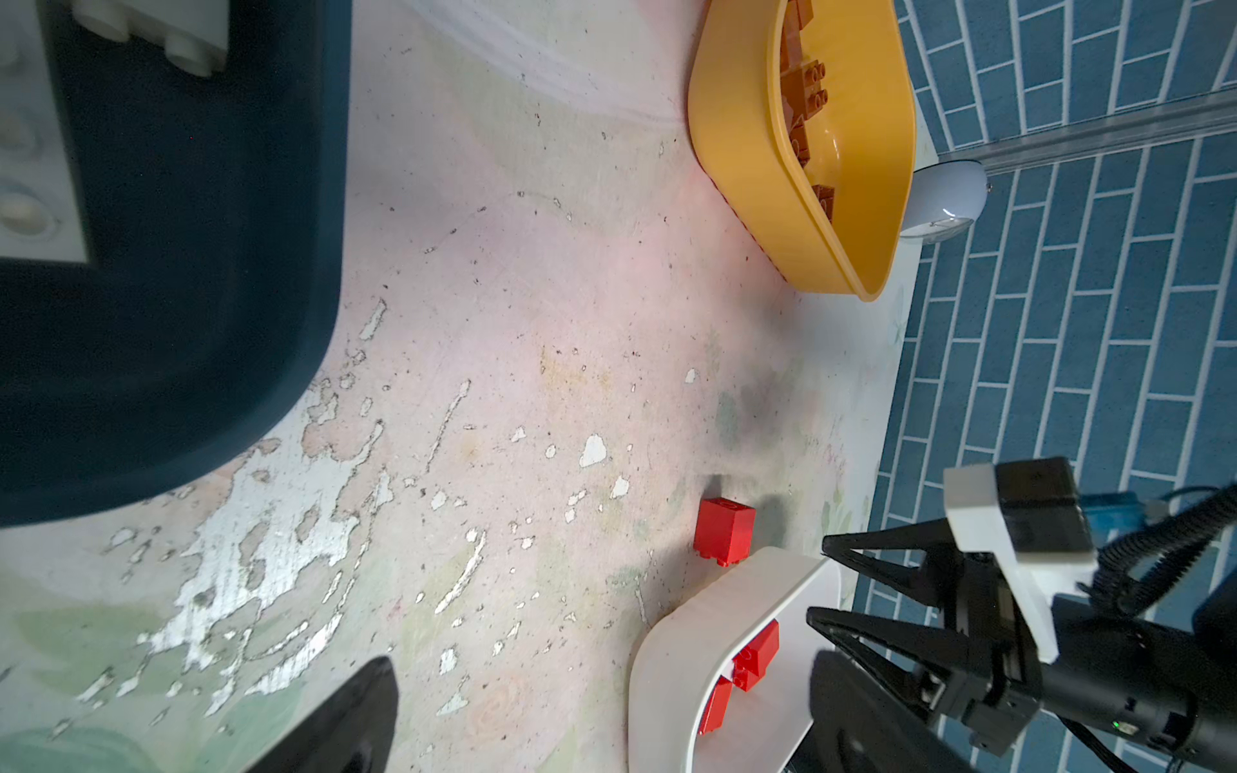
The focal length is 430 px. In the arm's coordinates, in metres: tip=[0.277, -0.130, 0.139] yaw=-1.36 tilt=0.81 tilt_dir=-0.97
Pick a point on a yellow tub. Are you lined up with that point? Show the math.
Yellow tub: at (826, 256)
Spot straight below the gripper: (398, 497)
Error right in the image ~ 0.282 m
Error up in the image ~ 0.112 m
Image right, in the arm's axes = (cos(yaw), sin(yaw)) = (cos(-1.36), sin(-1.36)) = (0.209, -0.978)
Image up, in the arm's axes = (-sin(yaw), cos(yaw)) = (0.978, 0.209)
Move = error right * image right + error up * image up = 0.282 * (0.209, -0.978) + 0.112 * (0.978, 0.209) = (0.168, -0.252) m
New position = tip + move = (0.277, -0.130) + (0.168, -0.252) = (0.445, -0.382) m
Distance to move = sqrt(0.168**2 + (-0.252)**2) = 0.303 m
Lined up (within 0.02 m)? 0.303 >= 0.02, so no
